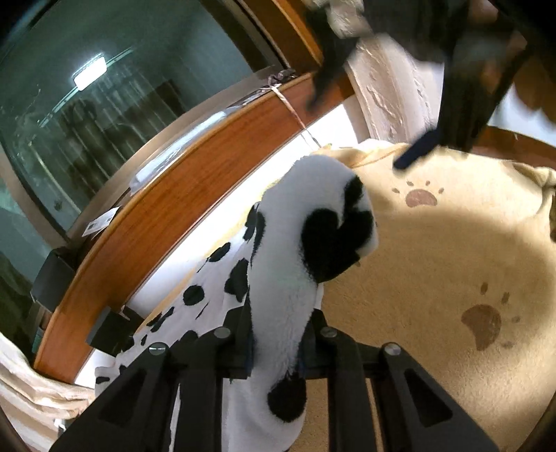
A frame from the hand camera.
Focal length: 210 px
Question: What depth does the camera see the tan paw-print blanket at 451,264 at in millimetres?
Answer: about 146 millimeters

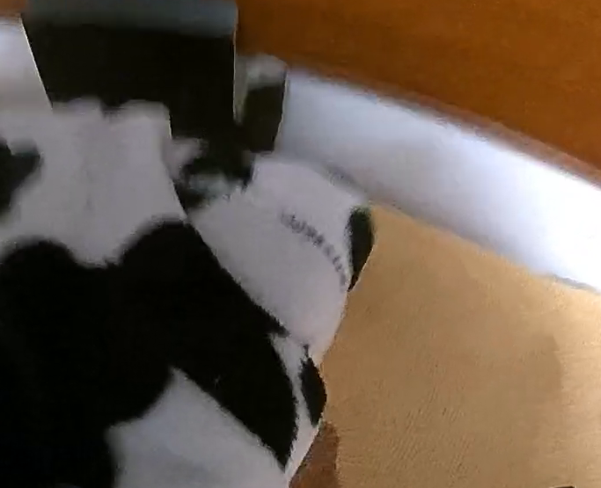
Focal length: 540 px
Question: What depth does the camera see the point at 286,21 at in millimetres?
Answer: about 206 millimeters

